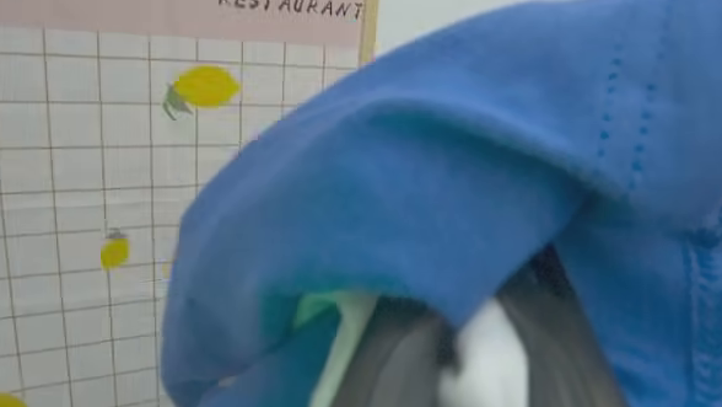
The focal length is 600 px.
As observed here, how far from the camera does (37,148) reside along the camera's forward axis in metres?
0.676

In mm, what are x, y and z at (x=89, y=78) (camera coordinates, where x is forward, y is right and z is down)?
(667, -285, -134)

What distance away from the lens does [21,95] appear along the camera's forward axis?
2.139 ft

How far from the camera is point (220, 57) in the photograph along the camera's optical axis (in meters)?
0.703

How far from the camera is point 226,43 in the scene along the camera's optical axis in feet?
2.296

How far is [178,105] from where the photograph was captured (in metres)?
0.708

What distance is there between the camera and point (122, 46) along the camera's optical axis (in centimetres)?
66.5

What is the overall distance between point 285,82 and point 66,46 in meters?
0.228

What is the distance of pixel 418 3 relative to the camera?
36.68 inches

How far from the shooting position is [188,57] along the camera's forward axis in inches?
27.22

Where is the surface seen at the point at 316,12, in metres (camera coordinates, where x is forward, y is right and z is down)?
(0.721, -0.054, -0.230)

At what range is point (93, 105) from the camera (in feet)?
2.228

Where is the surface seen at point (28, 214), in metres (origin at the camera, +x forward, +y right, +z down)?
(0.700, -0.357, 0.010)

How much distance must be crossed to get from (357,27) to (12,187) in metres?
0.418

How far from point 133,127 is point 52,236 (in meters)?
0.152
